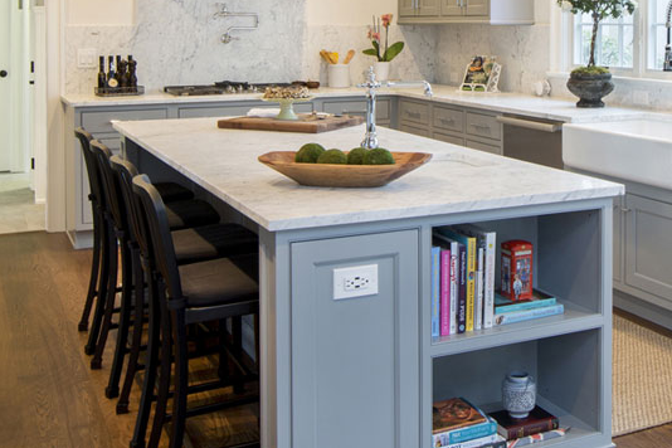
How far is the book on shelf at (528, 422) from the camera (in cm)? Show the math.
Opposite edges: (497, 426), (558, 420)
Actual size ≈ 17.7 cm
Size in pixels = √((558 − 497)² + (426 − 420)²) = 61 px
Focal length ≈ 1020 px
Distance = focal length × actual size / size in pixels = 1020 × 17.7 / 61 = 296.0 cm
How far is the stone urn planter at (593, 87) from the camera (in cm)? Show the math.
Opposite edges: (566, 86), (614, 86)
Actual size ≈ 25.2 cm
Size in pixels = 614 − 566 = 48 px
Distance = focal length × actual size / size in pixels = 1020 × 25.2 / 48 = 535.5 cm
